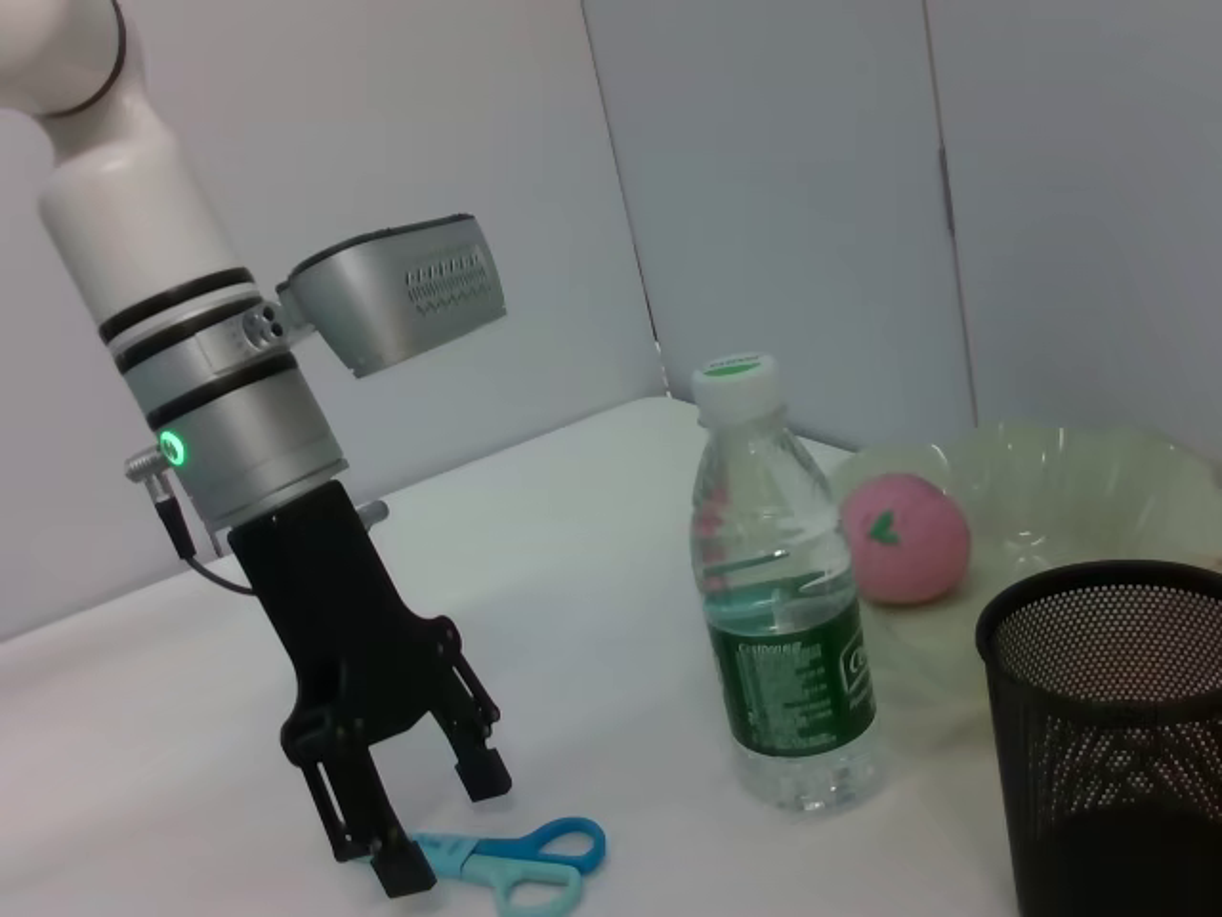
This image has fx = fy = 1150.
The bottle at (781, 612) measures 5.6 cm across.
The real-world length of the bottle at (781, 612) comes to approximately 18.2 cm.
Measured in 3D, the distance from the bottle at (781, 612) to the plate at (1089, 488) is 24.0 cm.
